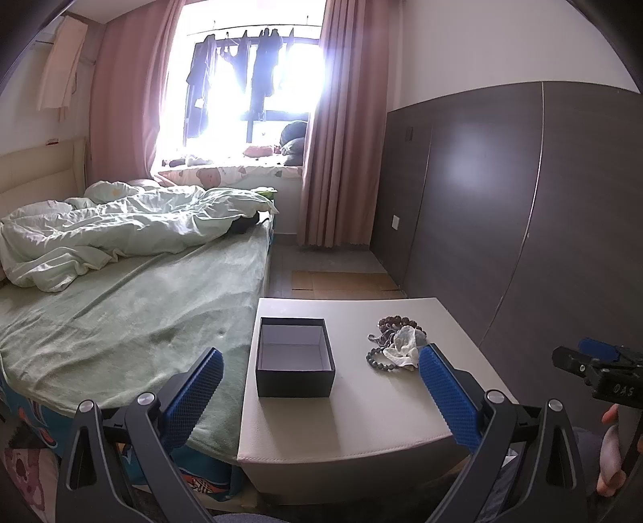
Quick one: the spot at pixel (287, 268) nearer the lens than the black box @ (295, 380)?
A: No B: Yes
A
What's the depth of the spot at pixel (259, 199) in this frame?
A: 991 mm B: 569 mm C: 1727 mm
A
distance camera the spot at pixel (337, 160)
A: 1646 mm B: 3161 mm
A
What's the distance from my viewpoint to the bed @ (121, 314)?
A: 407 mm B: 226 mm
A
